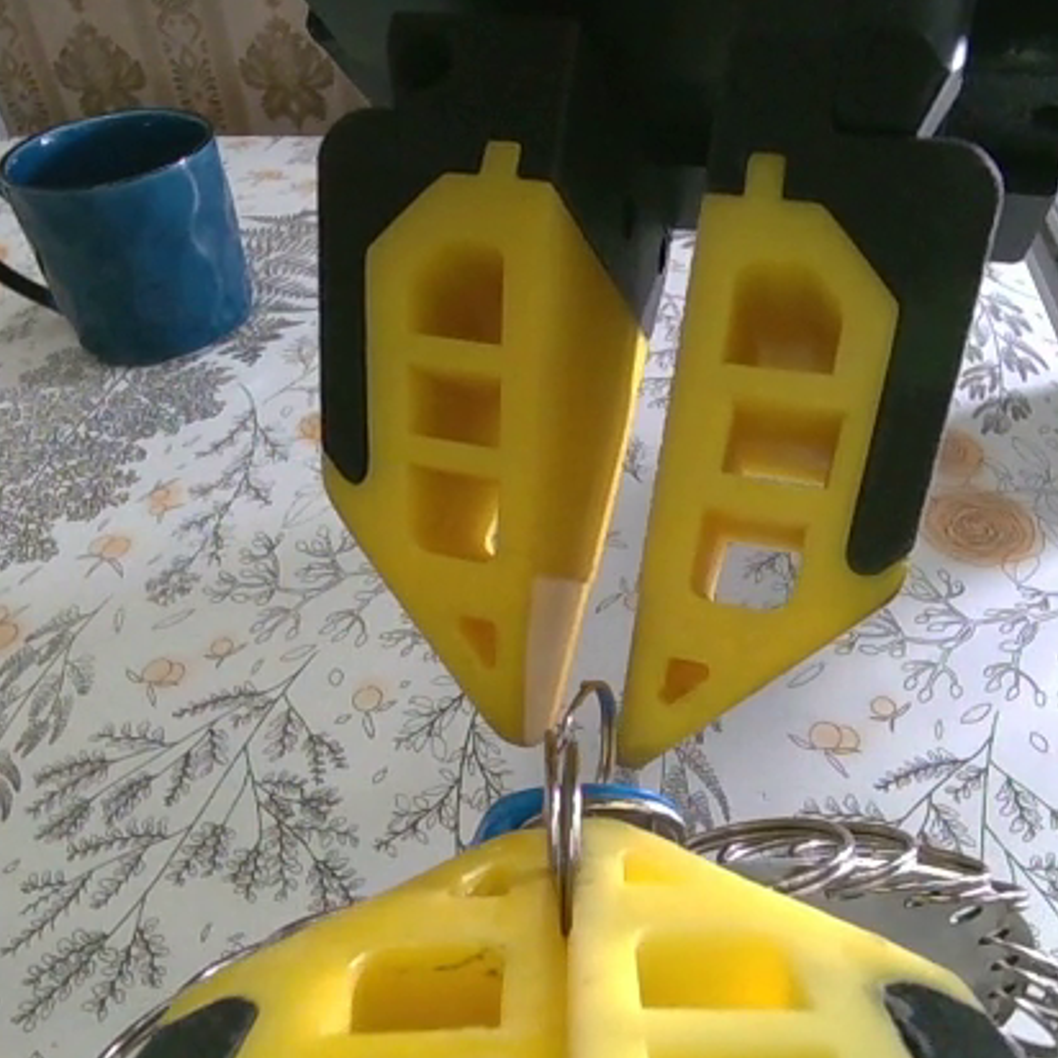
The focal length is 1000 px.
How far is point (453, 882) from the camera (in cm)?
8.0
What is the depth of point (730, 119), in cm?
9.2
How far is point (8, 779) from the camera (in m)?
0.283
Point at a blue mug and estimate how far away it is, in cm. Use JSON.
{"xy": [119, 229], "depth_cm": 39.9}
